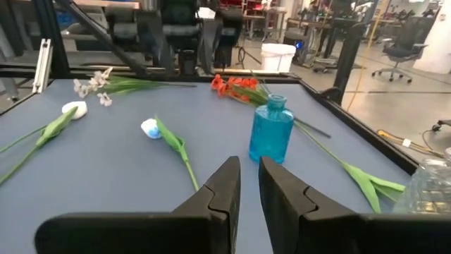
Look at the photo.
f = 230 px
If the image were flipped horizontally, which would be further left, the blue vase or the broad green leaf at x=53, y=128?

the blue vase

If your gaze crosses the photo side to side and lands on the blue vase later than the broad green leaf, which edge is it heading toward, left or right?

right

